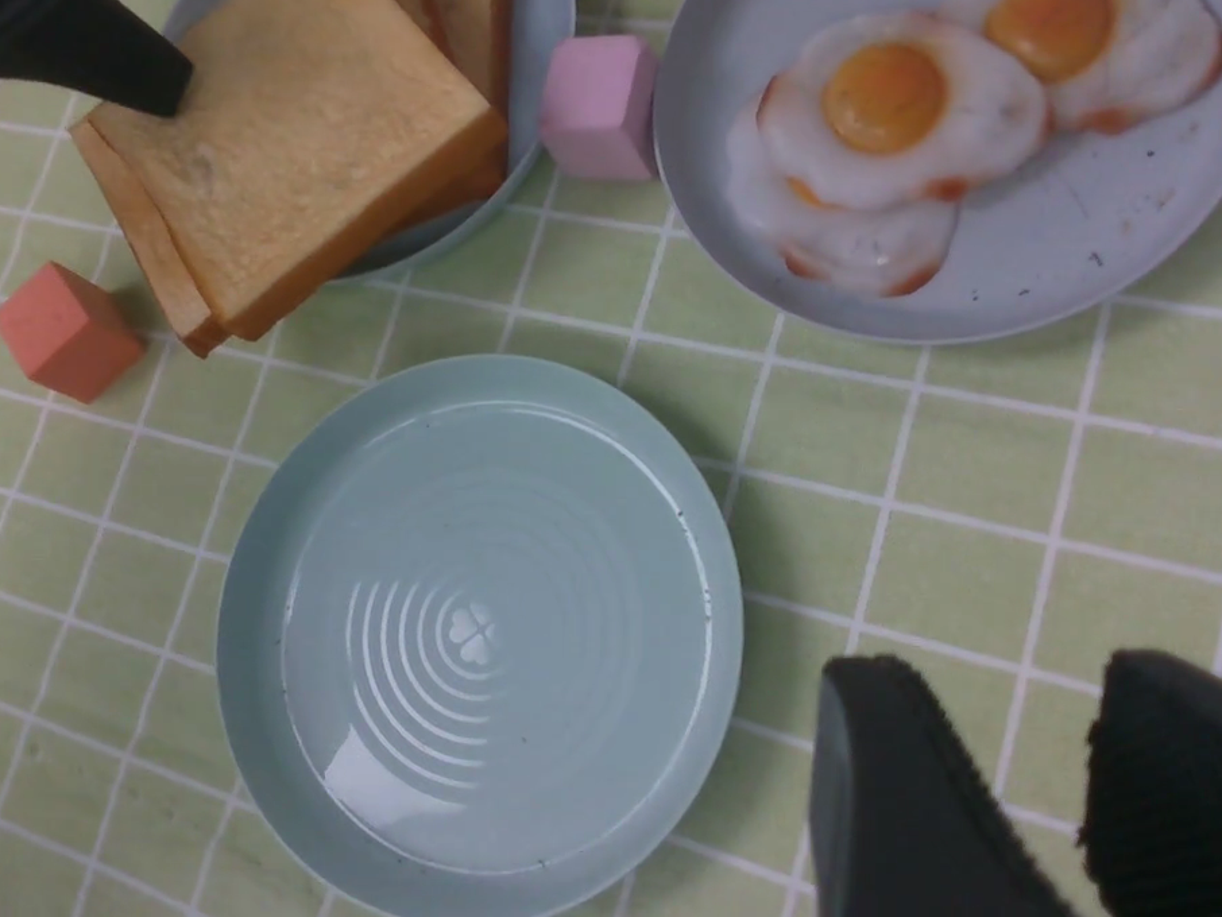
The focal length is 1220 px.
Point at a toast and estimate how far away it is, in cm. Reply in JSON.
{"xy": [333, 123], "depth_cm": 43.9}
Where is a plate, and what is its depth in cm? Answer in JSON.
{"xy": [483, 611], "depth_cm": 42.3}
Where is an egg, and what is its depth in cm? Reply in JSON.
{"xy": [903, 116], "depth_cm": 39.4}
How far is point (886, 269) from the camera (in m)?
0.398
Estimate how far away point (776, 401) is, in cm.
40.7
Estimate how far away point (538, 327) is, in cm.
44.6
